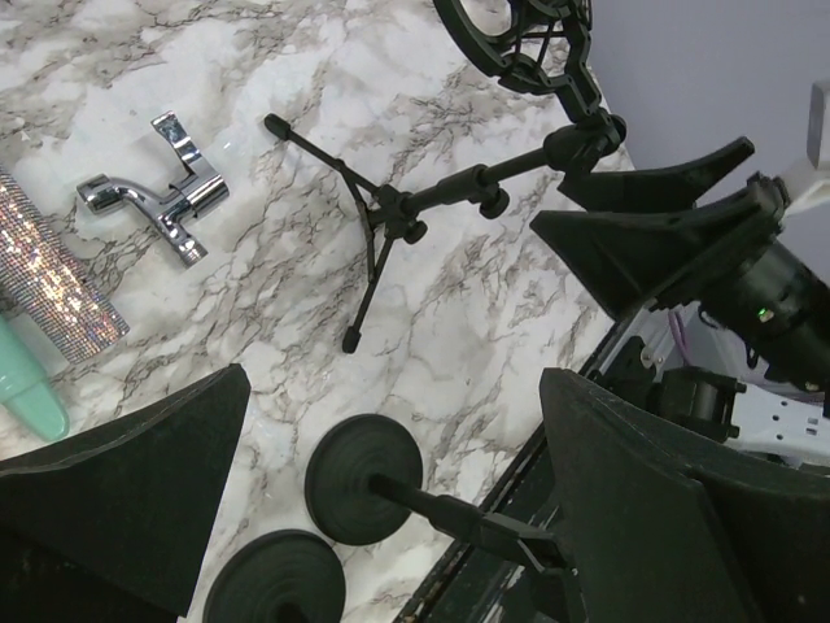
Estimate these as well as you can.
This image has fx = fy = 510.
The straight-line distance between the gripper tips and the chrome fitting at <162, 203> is 27.0 cm.
